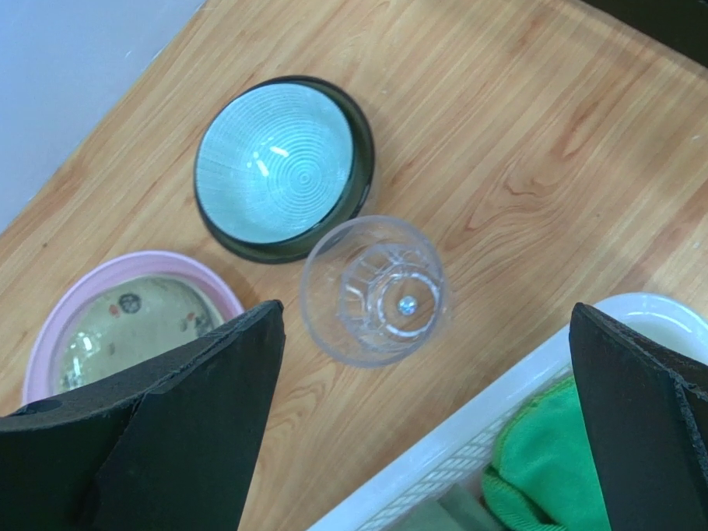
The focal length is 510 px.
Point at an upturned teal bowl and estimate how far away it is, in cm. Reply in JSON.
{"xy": [282, 167], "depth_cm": 37.7}
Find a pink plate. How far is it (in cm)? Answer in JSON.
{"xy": [53, 328], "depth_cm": 38.9}
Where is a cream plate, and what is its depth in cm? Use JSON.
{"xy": [134, 327], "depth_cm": 39.5}
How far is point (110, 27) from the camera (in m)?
0.411
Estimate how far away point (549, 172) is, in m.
0.359
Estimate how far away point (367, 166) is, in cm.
31.7
